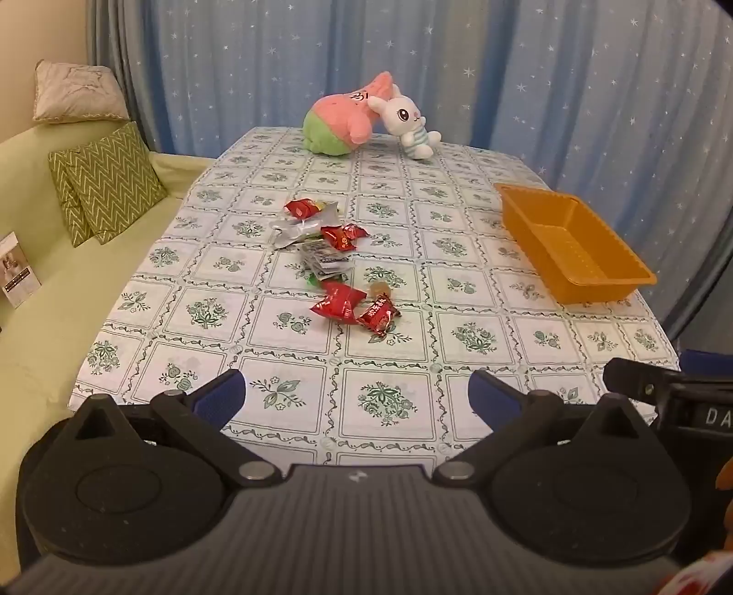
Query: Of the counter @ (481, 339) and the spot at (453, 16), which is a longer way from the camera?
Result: My answer is the spot at (453, 16).
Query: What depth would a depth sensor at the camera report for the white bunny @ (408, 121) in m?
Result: 0.673 m, roughly.
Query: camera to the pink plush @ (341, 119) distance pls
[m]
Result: The camera is 0.634 m from the pink plush @ (341, 119).
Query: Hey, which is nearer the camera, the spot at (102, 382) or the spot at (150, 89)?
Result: The spot at (102, 382) is closer.
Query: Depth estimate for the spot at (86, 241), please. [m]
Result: About 0.942 m from the camera.
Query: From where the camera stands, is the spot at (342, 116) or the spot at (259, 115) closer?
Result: The spot at (342, 116) is nearer.
